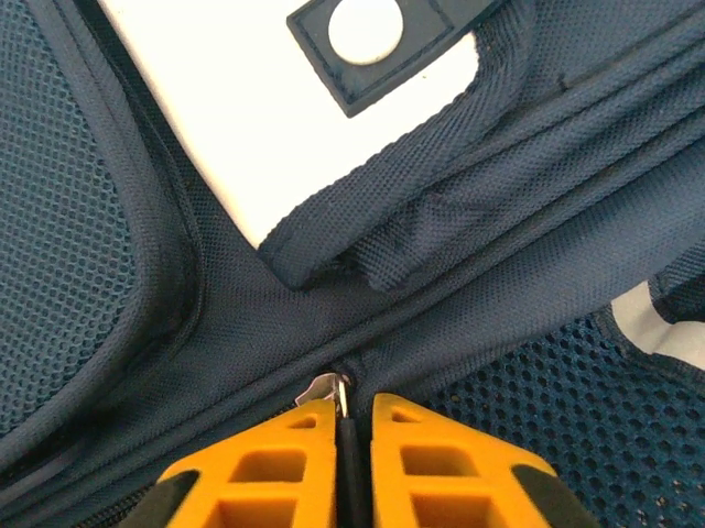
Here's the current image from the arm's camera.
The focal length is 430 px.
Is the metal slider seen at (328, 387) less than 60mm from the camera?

no

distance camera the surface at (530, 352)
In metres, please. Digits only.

0.089

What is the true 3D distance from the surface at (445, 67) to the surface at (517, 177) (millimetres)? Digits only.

23

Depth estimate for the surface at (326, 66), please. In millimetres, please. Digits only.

80

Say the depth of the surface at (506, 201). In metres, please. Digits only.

0.077

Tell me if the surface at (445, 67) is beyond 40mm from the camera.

yes

